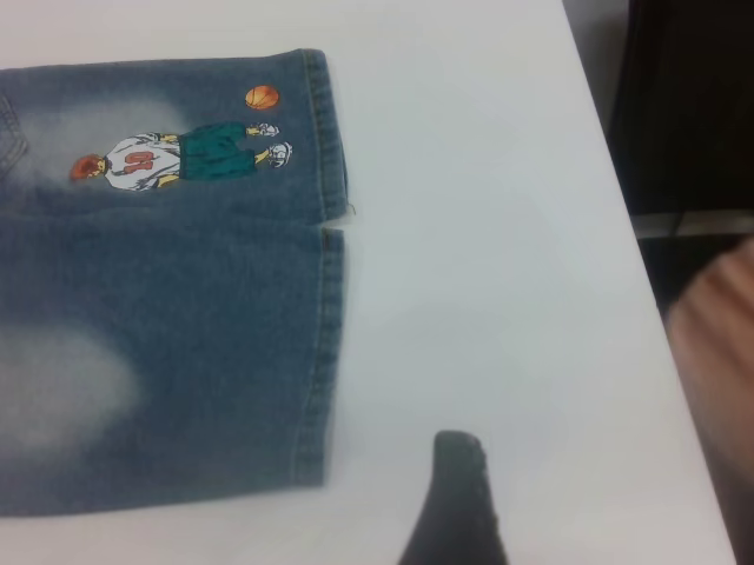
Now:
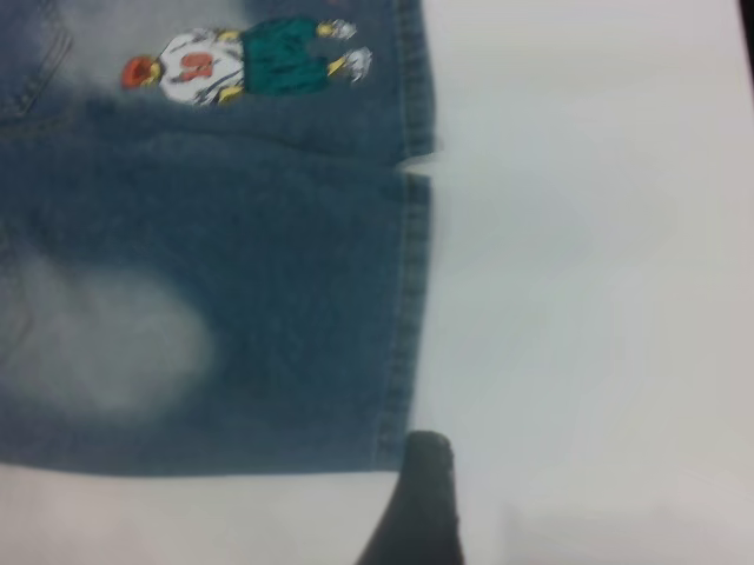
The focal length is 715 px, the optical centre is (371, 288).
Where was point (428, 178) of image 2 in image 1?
[341, 231]
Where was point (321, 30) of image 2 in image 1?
[249, 131]
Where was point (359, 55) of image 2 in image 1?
[282, 148]
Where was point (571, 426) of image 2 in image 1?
[481, 433]
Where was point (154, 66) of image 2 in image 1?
[101, 162]
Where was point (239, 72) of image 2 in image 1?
[177, 164]
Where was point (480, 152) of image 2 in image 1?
[387, 213]
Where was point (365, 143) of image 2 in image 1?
[287, 210]
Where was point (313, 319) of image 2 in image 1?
[237, 355]
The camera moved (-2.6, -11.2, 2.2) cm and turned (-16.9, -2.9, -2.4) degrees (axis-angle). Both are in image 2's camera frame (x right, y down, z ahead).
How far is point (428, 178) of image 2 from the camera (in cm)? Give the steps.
In image 1: (341, 231)
Lens distortion: small
Without the rotation = (341, 231) rotated by (16.9, 2.9, 2.4) degrees = (384, 7)
Parallax in y = 7 − 178 = -171 px
Pixels from centre = 7 − 288 = -281 px
Depth = (focal length × move down − pixels from centre × move ahead) / parallax = (715 × (-11.2) − (-281) × 2.2) / (-171) = (-8008 − (-618.2)) / (-171) = -7389.8 / (-171) = 43.2 cm
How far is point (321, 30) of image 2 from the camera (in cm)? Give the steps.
In image 1: (249, 131)
Lens distortion: small
Without the rotation = (249, 131) rotated by (16.9, 2.9, 2.4) degrees = (286, -116)
Parallax in y = -116 − 30 = -146 px
Pixels from centre = -116 − 288 = -404 px
Depth = (focal length × move down − pixels from centre × move ahead) / parallax = (715 × (-11.2) − (-404) × 2.2) / (-146) = (-8008 − (-888.8)) / (-146) = -7119.2 / (-146) = 48.8 cm
